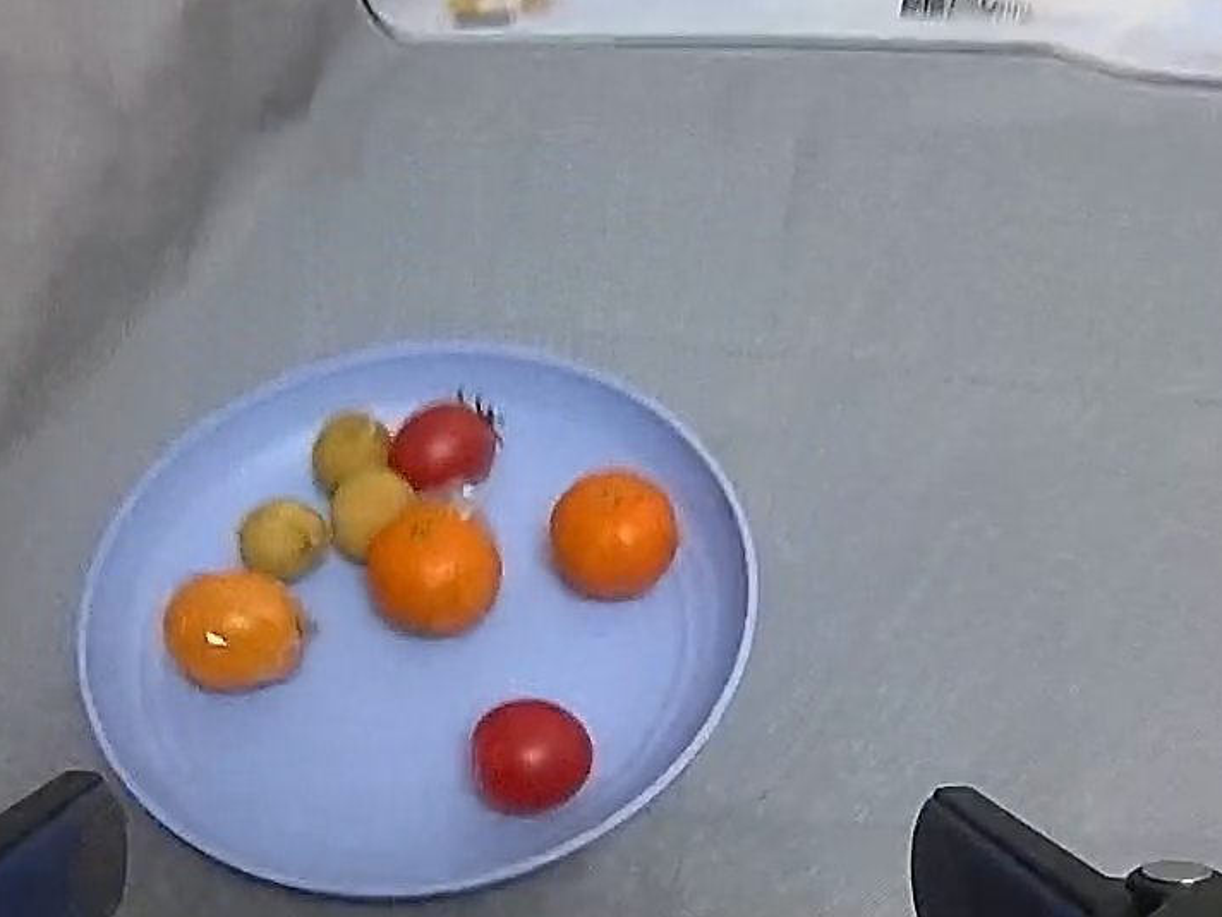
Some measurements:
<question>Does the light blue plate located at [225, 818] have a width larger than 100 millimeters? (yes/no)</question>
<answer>yes</answer>
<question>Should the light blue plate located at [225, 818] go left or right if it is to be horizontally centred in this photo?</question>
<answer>right</answer>
